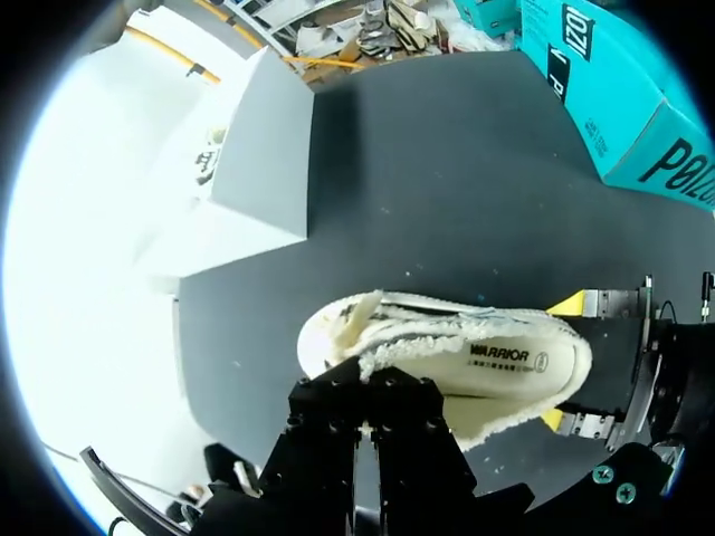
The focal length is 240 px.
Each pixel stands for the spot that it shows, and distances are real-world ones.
Between the spot at (455, 102) and the spot at (213, 259), what's the distance? 0.418 m
Work out whether the spot at (325, 95) or the spot at (455, 102) is the more distant one. the spot at (325, 95)
Is the spot at (194, 432) further away from the camera than the spot at (217, 307)? Reply YES or NO. YES
Is the spot at (554, 286) set back farther from the camera than the spot at (213, 259)? Reply YES or NO. NO
Please tell me the depth of the spot at (191, 380) as seen from the camera. 0.387 m
How far does the spot at (554, 286) sit from the spot at (217, 307)? 0.473 m
